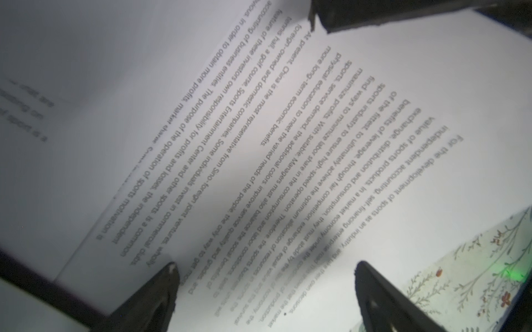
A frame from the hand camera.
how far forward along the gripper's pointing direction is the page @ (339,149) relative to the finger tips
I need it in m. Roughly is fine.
Around 0.04 meters forward.

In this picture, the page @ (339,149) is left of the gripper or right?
It's right for the page @ (339,149).

